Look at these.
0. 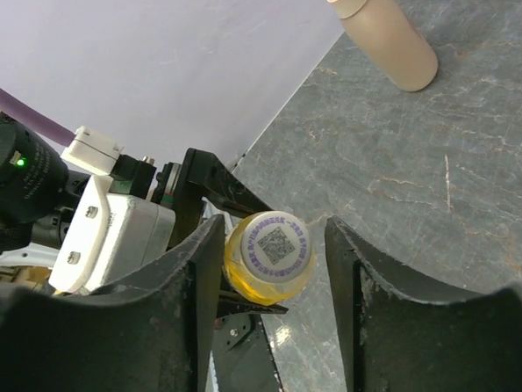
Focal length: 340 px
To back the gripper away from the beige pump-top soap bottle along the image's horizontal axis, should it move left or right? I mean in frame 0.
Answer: left
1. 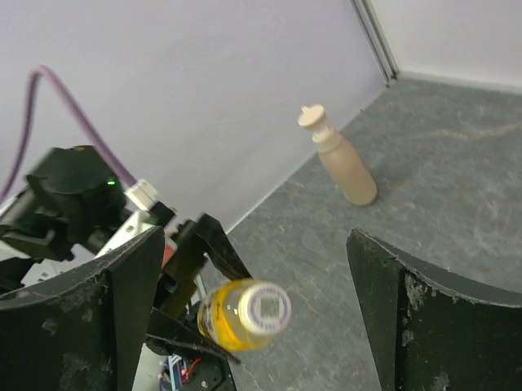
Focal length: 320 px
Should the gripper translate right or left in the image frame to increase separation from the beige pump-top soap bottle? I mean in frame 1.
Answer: left
